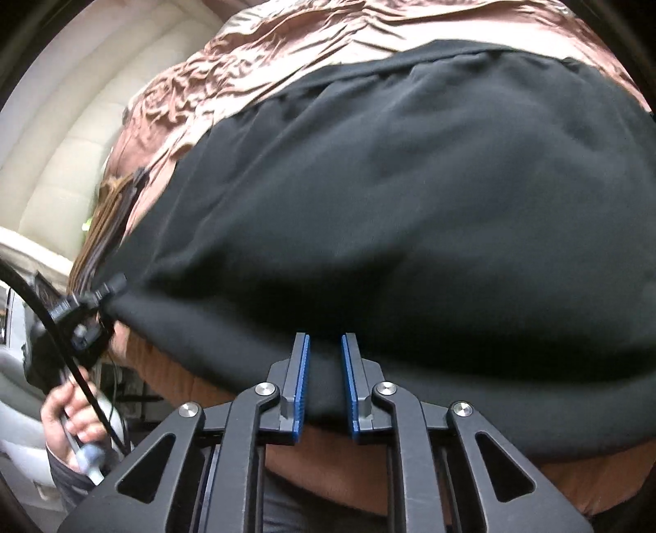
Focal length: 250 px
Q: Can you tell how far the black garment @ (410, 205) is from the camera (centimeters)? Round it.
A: 12 cm
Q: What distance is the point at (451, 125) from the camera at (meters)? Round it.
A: 0.12 m
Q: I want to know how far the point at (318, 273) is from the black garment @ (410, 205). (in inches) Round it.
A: 2 in
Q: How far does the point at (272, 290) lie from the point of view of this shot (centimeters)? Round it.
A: 14 cm
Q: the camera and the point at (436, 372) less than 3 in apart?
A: Nope
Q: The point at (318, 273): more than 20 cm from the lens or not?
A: Nope
